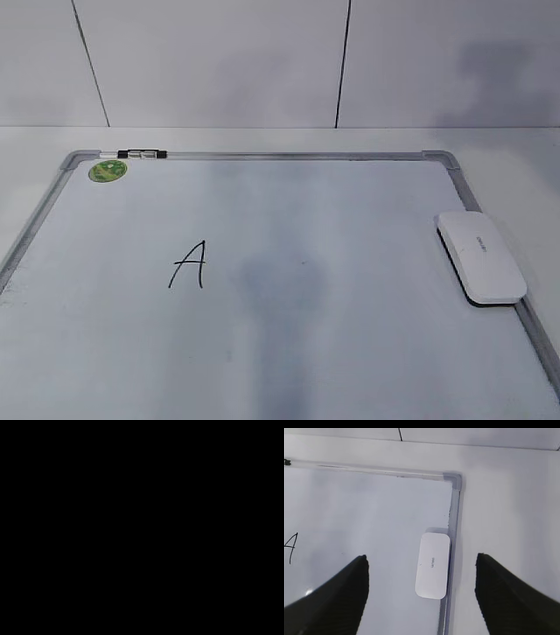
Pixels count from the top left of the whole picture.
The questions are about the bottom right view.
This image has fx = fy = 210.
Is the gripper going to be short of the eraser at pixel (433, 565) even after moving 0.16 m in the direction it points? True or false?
true
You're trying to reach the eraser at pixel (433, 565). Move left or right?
right
